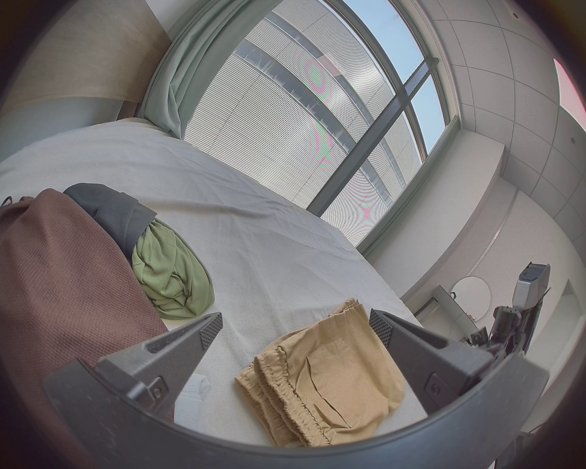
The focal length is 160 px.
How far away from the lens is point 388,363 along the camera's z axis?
246mm

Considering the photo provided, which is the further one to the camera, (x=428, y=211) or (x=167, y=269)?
(x=428, y=211)

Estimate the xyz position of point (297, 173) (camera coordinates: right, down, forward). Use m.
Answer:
(0.039, -0.521, 1.306)

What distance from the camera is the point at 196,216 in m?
0.32

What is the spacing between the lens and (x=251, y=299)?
25.2cm

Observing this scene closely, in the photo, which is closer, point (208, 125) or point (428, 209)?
point (208, 125)

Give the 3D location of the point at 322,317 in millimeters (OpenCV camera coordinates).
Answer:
(65, 184, 324)

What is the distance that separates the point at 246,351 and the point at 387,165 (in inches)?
80.75

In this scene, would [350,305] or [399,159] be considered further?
[399,159]

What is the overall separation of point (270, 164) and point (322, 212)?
0.69 meters

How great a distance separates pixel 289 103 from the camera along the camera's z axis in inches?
35.92

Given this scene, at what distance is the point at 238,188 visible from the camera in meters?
0.67

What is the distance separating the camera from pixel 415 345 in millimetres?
46

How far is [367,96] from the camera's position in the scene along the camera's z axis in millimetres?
1079

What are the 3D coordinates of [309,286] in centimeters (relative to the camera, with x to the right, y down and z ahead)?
(4.3, 13.4, 39.9)

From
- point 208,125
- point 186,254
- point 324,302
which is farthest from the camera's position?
point 208,125

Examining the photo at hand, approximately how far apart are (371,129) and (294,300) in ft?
5.60

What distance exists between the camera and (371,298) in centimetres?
61.8

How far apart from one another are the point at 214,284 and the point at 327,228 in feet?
3.85

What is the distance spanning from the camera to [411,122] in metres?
1.37

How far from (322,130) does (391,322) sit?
1.42m

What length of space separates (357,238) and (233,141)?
73.24 inches

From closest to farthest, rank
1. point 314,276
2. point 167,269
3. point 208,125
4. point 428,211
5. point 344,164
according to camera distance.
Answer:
point 167,269
point 314,276
point 208,125
point 344,164
point 428,211
